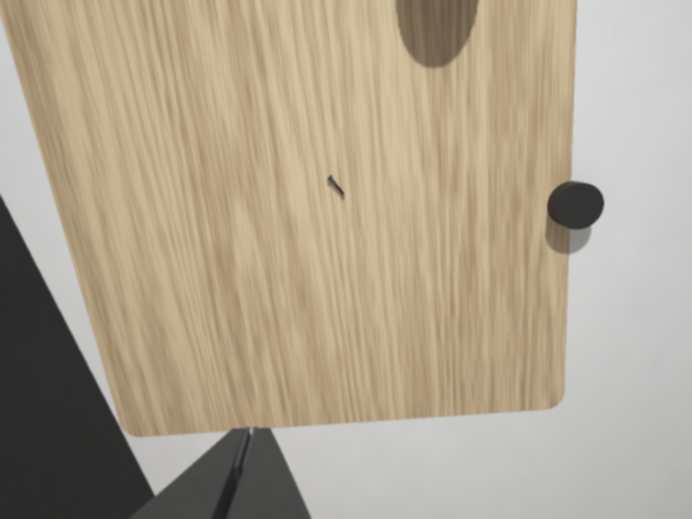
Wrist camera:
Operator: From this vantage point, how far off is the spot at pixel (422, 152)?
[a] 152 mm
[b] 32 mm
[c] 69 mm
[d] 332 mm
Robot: d
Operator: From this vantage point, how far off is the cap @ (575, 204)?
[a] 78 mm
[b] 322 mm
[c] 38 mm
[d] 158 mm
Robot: b
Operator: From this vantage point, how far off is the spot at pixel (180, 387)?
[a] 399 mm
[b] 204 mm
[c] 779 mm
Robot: a
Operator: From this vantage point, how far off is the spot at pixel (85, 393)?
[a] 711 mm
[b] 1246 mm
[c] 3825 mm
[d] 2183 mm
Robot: b
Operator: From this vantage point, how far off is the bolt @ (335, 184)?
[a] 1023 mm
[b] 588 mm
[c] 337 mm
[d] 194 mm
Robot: c
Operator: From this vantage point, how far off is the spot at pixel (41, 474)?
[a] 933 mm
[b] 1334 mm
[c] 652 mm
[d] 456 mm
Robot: b
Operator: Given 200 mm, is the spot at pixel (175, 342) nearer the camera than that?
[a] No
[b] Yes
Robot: a
